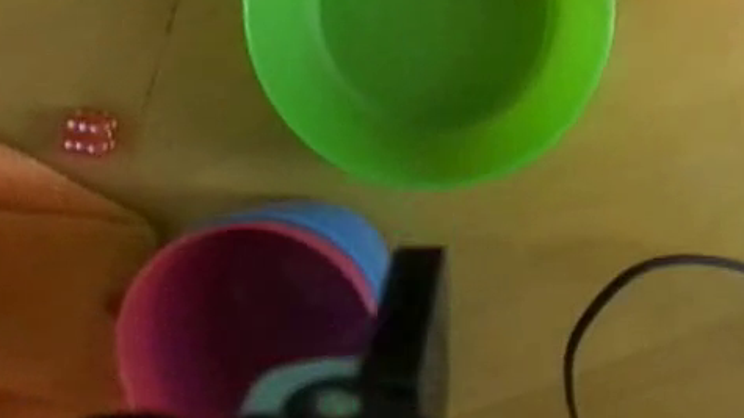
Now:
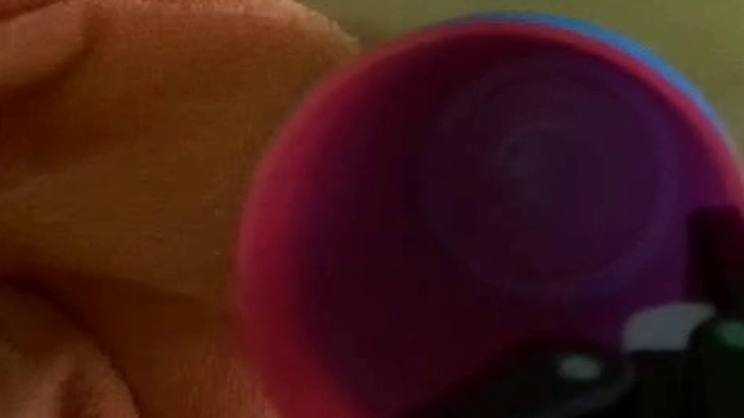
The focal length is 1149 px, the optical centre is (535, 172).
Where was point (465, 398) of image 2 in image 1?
on the gripper
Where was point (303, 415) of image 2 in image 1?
out of view
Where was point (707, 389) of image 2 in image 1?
on the gripper
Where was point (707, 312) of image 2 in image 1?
on the gripper
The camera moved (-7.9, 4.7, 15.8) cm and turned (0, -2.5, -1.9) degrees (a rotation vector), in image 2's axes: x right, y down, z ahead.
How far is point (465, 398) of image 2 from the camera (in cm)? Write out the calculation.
Match in image 1: it moves with the camera, so can't triangulate
Estimated depth ≈ 11.4 cm
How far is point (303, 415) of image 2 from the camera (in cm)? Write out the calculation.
Match in image 1: out of view, so can't triangulate
Estimated depth ≈ 17.5 cm
